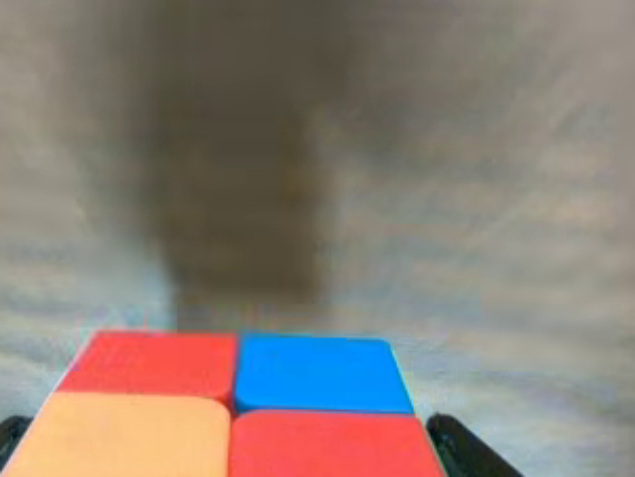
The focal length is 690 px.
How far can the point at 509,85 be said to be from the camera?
0.17 m

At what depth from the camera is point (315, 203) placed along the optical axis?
0.17 m

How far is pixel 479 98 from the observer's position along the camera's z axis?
0.555 feet

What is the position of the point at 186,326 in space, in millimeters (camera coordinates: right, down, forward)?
(-33, 22, 170)

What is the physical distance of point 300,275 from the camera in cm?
17.0

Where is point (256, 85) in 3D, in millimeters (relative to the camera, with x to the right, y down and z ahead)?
(-15, -37, 165)

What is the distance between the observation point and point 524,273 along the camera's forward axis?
174 millimetres

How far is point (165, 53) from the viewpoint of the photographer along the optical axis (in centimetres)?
16.3

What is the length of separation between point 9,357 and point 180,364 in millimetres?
95

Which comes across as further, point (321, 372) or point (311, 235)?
point (311, 235)

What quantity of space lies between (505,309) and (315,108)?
0.219 feet

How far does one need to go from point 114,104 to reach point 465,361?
10.7cm

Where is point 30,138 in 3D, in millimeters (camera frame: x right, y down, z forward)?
(-72, -25, 163)

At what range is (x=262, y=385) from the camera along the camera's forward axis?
3.66 inches

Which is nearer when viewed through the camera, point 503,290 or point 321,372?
point 321,372

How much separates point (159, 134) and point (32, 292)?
5.2 cm

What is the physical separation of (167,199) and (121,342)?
72mm

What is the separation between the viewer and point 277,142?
0.548 ft

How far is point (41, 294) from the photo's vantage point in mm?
167
